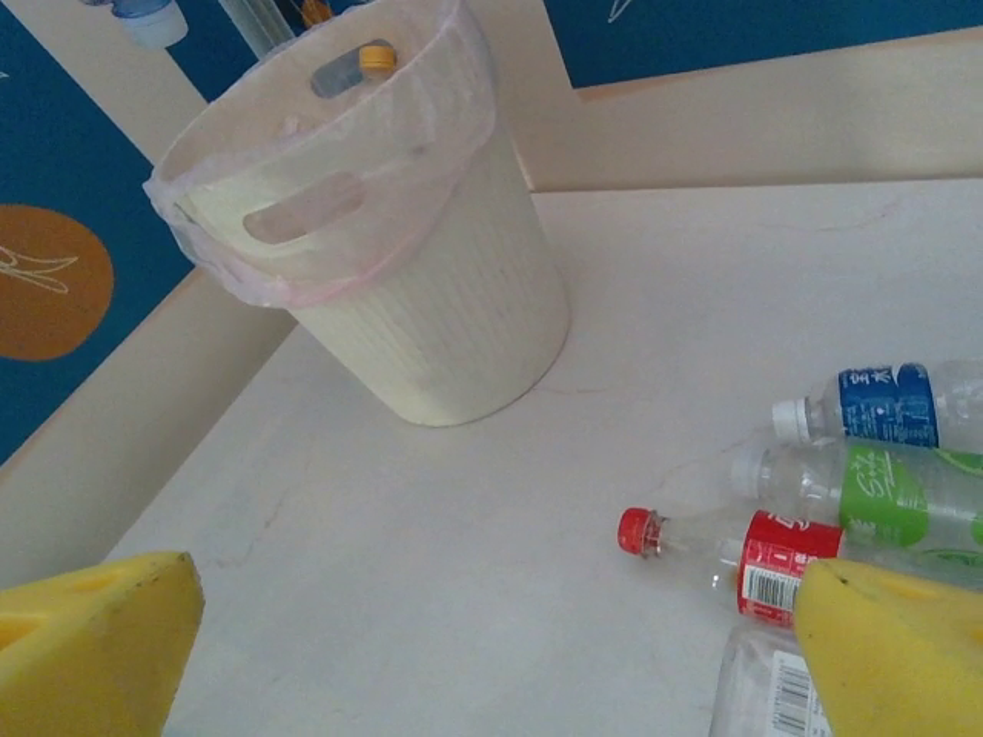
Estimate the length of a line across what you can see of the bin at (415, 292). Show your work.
Physical size ≈ 38.2 cm
Edges: (276, 53), (503, 407)
Apparent size = √((503 - 276)² + (407 - 53)²) = 421 px
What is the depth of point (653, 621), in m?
0.390
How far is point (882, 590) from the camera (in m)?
0.079
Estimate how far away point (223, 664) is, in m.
0.507
